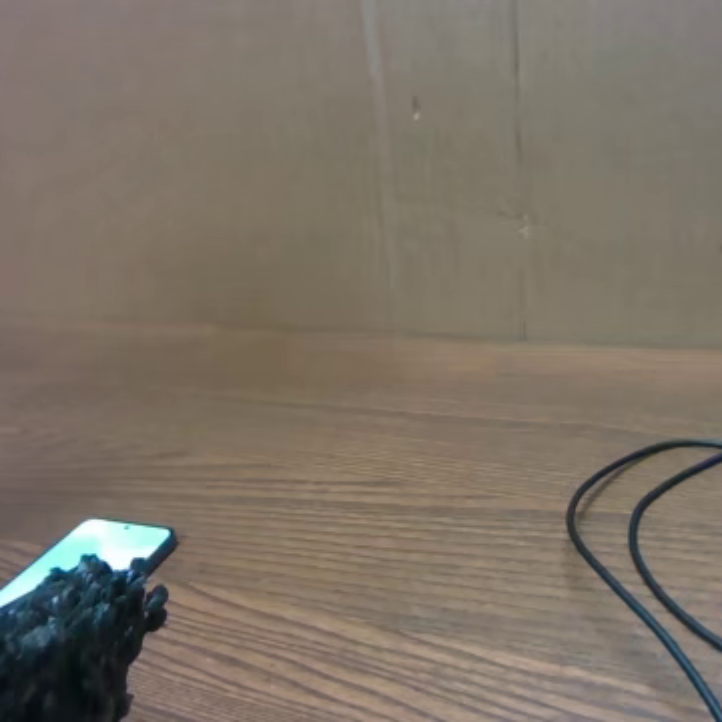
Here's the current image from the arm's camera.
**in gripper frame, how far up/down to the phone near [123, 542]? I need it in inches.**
Down: 8.0 inches

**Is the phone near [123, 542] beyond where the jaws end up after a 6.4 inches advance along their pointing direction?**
Yes

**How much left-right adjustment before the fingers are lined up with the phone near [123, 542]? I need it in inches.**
Left: 8.3 inches

